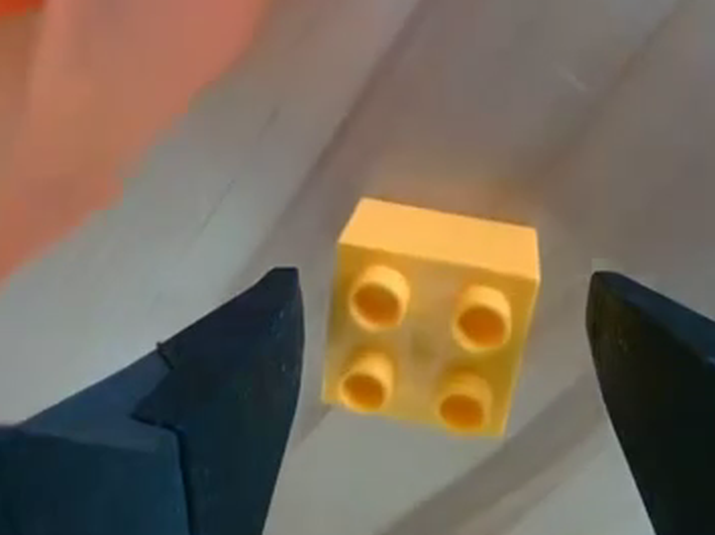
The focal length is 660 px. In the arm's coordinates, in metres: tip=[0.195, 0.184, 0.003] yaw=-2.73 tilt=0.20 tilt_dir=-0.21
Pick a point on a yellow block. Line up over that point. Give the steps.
Yellow block: pixel (431, 317)
Going straight down, the gripper lands at: (447, 307)
Offset right in the image ≈ -0.002 m
Offset up in the image ≈ 0.002 m
Image right, in the arm's axes = (cos(yaw), sin(yaw)) = (cos(-2.73), sin(-2.73)) = (-0.916, -0.400)
Image up, in the arm's axes = (-sin(yaw), cos(yaw)) = (0.400, -0.916)
Move = offset right * image right + offset up * image up = -0.002 * (-0.916, -0.400) + 0.002 * (0.400, -0.916) = (0.003, -0.001) m
Target = tip + move = (0.195, 0.184) + (0.003, -0.001) = (0.198, 0.183) m
Distance to move = sqrt(0.003^2 + (-0.001)^2) = 0.003 m
Lined up before moving (within 0.02 m)? 0.003 < 0.02, so yes
